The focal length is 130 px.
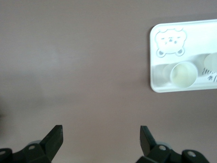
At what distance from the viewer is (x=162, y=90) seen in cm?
45.1

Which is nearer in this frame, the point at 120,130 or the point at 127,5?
the point at 127,5

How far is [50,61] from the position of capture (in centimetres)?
44.4

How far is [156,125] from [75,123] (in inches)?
11.85

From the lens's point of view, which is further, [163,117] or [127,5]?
[163,117]

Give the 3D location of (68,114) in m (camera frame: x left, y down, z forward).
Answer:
(0.152, 0.116, 0.482)

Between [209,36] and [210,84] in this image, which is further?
[210,84]

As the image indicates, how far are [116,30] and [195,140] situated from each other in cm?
49.9

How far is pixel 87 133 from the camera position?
495mm

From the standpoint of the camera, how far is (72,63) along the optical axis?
17.52 inches

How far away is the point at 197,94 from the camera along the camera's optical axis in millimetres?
461

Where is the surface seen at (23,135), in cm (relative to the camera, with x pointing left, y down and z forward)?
(33.1, 20.3, 50.2)

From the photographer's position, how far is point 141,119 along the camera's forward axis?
481 millimetres

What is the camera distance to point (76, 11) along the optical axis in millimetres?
413

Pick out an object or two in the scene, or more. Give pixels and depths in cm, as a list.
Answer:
- tray (159,85): 45.1 cm

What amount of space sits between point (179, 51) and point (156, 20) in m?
0.13

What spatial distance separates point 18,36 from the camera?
430 millimetres

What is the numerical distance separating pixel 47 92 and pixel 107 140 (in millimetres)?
283
